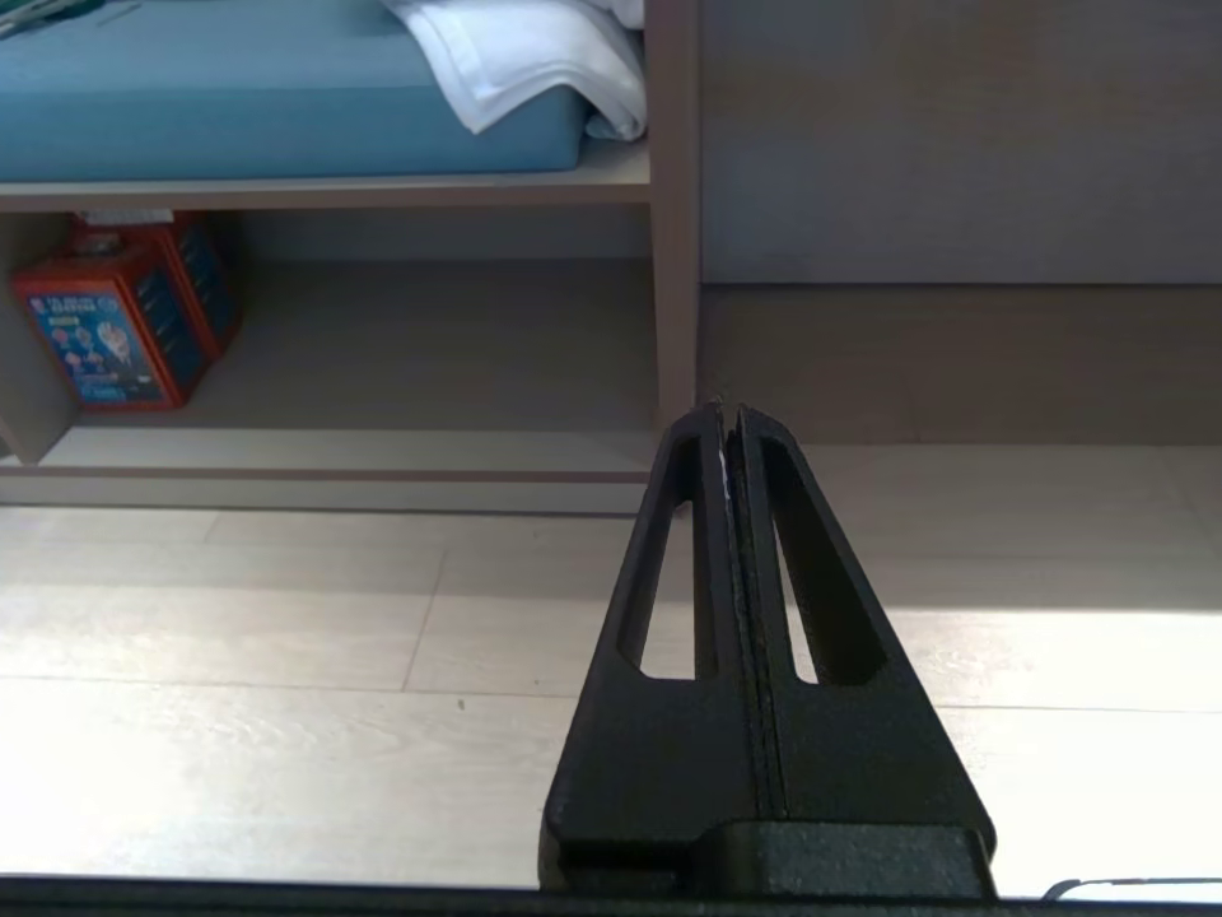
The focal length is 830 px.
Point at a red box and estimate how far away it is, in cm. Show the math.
Pixel: (98, 294)
Edge pixels: (75, 246), (150, 408)
Size in pixels = sqrt((150 - 75)**2 + (408 - 246)**2) = 179 px
Real size ~ 21.1 cm
Distance from the camera = focal length * real size / size in pixels = 830 * 21.1 / 179 = 97.8 cm
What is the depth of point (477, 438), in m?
1.018
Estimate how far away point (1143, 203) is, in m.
1.241
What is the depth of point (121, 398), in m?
1.062
